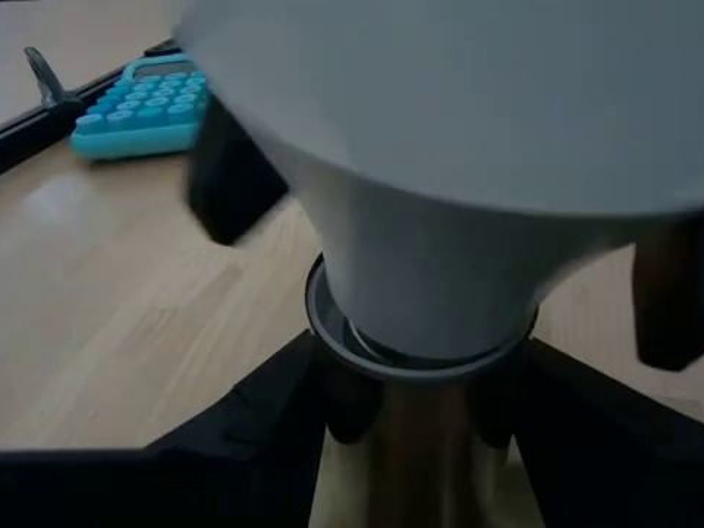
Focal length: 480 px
Prompt: How far off is pixel column 242, row 43 from whoever took this picture?
(A) 2.7 cm (B) 4.3 cm
Response: (B)

Prompt: What is the depth value of pixel column 250, row 307?
(A) 19.6 cm (B) 33.7 cm
Response: (A)

Prompt: Which one is closer up, pixel column 277, row 399 or pixel column 131, row 313?
(A) pixel column 131, row 313 (B) pixel column 277, row 399
Response: (B)

